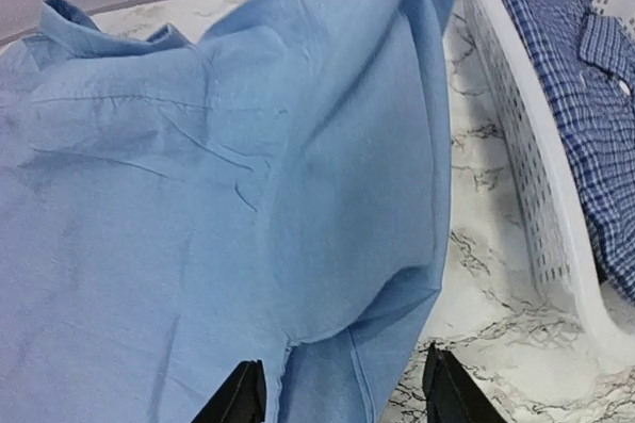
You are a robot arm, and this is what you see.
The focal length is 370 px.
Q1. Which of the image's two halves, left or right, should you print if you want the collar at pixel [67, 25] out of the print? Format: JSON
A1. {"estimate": "right"}

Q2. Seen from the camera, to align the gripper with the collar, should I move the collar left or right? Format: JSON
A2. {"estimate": "right"}

